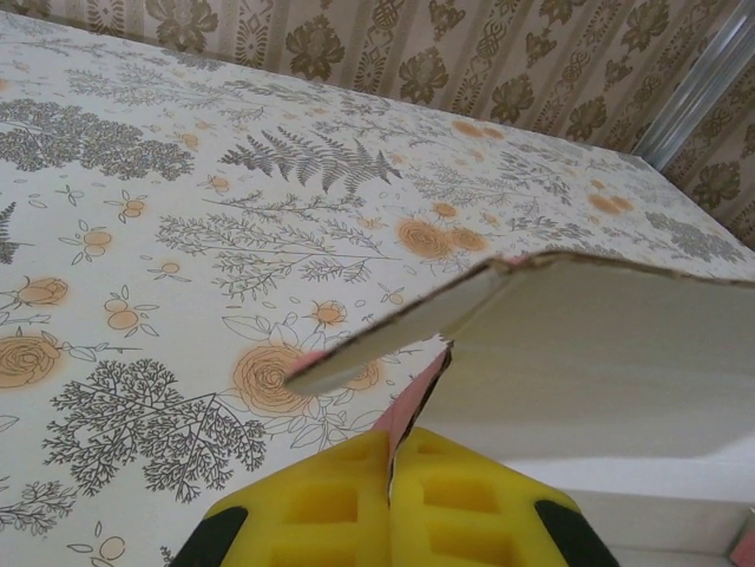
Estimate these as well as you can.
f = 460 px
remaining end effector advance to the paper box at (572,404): 1.4 centimetres
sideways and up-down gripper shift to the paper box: 4.2 centimetres to the right, then 0.0 centimetres up
